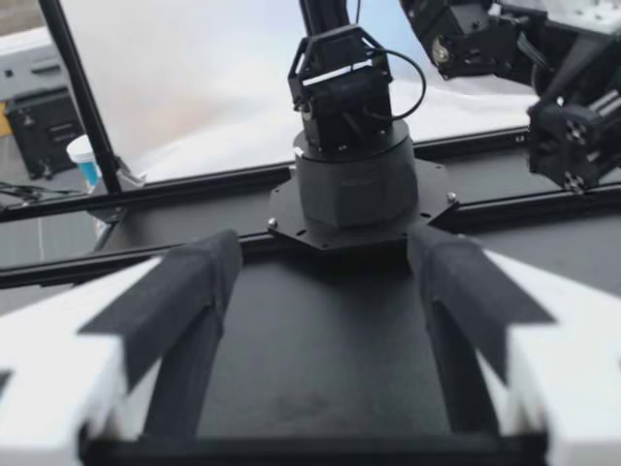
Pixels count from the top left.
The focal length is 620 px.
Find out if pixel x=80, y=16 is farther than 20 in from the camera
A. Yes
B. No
A
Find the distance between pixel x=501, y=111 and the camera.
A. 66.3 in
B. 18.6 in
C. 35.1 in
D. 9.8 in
C
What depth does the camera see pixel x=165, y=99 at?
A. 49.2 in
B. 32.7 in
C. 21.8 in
B
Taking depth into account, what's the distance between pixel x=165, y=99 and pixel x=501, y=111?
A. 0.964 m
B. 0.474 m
B
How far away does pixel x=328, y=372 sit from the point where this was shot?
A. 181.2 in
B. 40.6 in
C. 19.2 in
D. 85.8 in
C
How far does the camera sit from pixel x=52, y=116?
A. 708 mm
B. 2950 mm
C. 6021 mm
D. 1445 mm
B
